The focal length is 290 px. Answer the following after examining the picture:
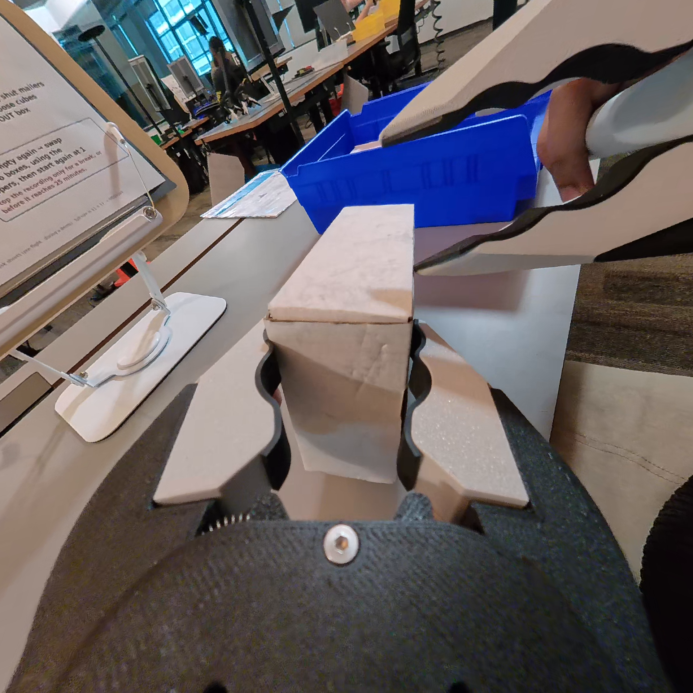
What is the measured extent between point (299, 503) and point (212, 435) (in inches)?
6.09

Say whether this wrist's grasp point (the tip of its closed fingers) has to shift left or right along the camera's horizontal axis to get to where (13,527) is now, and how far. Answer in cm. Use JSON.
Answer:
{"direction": "left", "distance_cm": 31.7}

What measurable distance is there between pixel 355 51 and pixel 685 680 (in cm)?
356.9

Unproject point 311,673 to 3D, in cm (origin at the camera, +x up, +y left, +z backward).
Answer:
(-4.2, 0.5, -3.8)

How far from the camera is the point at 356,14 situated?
11.371 ft

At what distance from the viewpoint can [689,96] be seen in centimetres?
10.2

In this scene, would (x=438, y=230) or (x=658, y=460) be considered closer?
(x=658, y=460)

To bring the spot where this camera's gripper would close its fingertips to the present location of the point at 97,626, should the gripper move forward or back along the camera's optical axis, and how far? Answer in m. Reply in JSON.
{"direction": "back", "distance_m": 0.109}

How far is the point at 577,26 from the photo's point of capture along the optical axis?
8.3 cm

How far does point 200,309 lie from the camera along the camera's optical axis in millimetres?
421

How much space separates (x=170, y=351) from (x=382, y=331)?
0.368 m

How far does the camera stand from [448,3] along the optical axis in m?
4.589

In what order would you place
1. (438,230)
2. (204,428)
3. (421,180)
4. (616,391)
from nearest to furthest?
(204,428), (616,391), (421,180), (438,230)

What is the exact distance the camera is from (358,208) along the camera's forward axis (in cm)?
18.9

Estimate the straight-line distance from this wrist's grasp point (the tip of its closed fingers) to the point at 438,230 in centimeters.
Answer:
26.4

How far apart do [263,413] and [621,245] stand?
0.443ft

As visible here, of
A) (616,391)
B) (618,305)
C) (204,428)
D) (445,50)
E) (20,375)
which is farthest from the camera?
(445,50)

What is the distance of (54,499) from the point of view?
11.13 inches

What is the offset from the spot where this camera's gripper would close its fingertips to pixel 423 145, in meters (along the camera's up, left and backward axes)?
(0.183, -0.076, -0.134)

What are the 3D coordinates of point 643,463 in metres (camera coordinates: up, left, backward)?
(-0.087, -0.221, -0.216)

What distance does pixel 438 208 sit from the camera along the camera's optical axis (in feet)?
1.113

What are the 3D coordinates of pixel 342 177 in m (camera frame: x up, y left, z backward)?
(0.204, 0.005, -0.351)

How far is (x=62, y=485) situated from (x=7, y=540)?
0.181ft

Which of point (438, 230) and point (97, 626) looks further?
point (438, 230)

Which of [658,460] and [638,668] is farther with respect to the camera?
[658,460]

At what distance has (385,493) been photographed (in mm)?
188

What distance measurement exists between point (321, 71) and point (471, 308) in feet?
10.564
